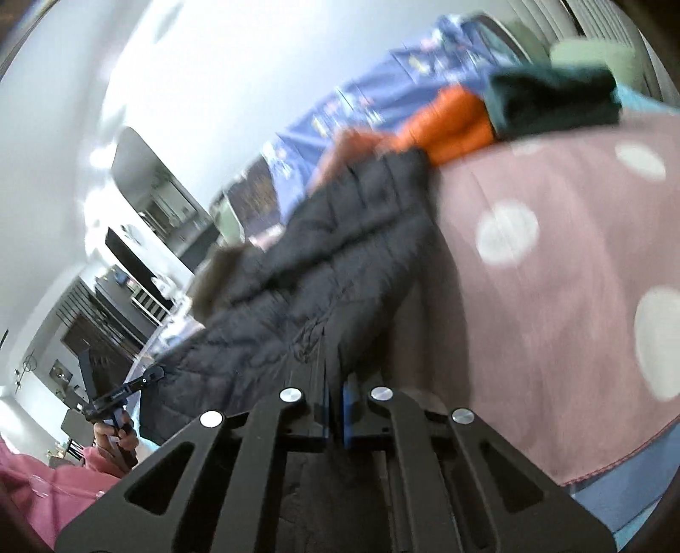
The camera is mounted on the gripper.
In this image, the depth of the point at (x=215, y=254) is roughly 25.9 inches.
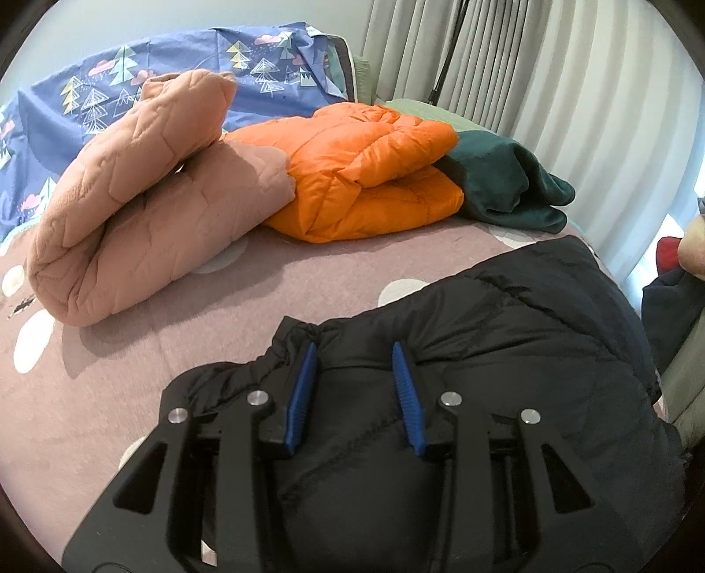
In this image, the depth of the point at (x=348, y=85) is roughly 35.6 inches.
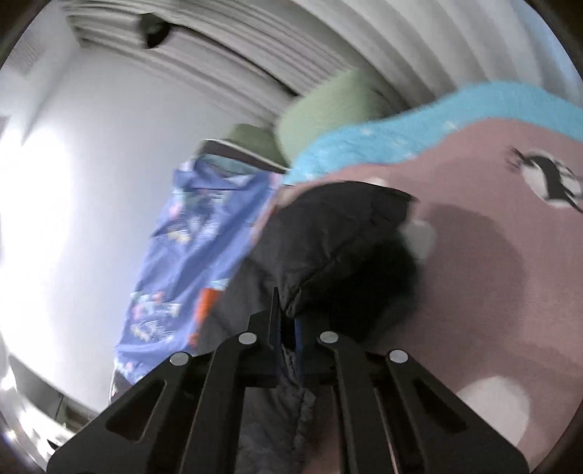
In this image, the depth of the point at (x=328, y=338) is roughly 3.0 inches.
